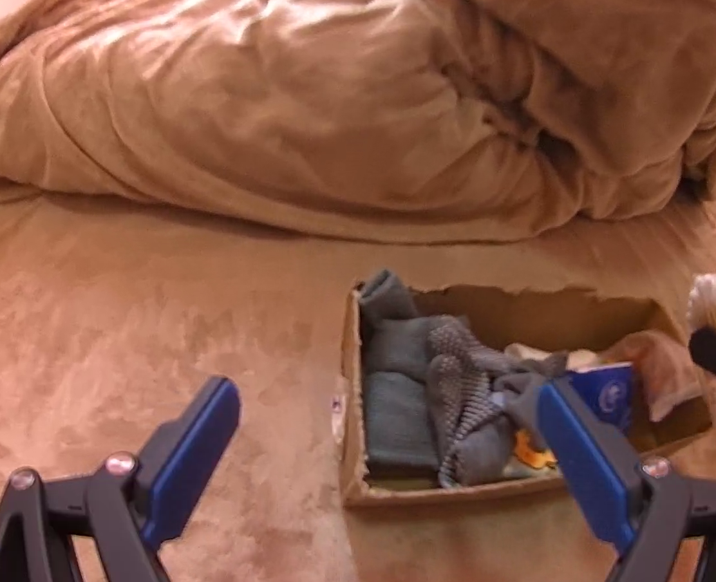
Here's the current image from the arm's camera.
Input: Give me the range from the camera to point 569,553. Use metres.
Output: ~0.190 m
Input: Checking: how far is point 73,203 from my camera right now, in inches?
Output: ~14.6 in
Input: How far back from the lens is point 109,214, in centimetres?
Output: ~36.2 cm
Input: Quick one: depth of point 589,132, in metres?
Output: ~0.322 m
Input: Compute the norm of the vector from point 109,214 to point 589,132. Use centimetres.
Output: ~50.7 cm
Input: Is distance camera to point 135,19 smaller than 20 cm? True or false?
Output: false
